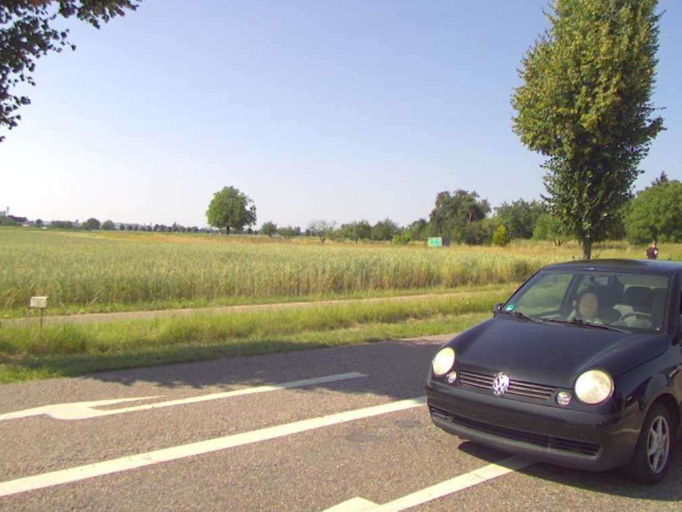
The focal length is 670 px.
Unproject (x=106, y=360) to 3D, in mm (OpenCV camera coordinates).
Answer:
(-2993, 1280, 8397)

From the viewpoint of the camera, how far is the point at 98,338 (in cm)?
1013

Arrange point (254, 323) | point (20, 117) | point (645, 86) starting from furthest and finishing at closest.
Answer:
point (645, 86), point (254, 323), point (20, 117)

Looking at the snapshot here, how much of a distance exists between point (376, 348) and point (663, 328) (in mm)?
5583

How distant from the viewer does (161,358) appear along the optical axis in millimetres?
8770

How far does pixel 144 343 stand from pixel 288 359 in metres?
2.88

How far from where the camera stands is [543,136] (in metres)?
21.6

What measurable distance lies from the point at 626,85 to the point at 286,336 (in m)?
13.7

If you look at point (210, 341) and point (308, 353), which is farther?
point (210, 341)

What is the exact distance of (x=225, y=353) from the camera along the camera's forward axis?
364 inches

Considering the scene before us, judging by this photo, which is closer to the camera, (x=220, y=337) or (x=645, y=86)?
(x=220, y=337)

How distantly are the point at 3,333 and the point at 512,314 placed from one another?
7.32 m

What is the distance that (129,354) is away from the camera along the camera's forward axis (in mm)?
8810

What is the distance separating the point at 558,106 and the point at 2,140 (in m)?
16.0

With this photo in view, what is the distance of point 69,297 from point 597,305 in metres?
12.7

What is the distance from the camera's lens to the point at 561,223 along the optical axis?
21.9 m

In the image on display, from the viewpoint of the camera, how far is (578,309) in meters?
6.23

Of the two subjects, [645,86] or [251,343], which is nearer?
[251,343]

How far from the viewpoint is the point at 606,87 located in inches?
777

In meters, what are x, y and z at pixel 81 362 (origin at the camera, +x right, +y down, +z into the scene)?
(-3.22, 1.28, 8.14)

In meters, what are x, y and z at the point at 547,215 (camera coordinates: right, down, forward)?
(6.47, -1.21, 21.79)

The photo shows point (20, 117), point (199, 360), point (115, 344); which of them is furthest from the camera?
point (115, 344)

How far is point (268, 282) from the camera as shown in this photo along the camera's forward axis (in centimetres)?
1966
